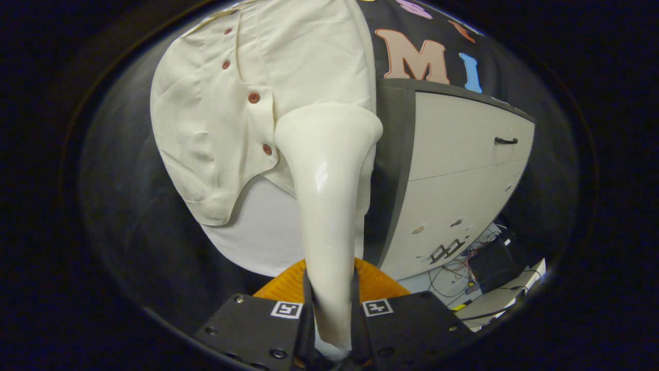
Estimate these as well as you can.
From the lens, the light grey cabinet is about 0.201 metres away.
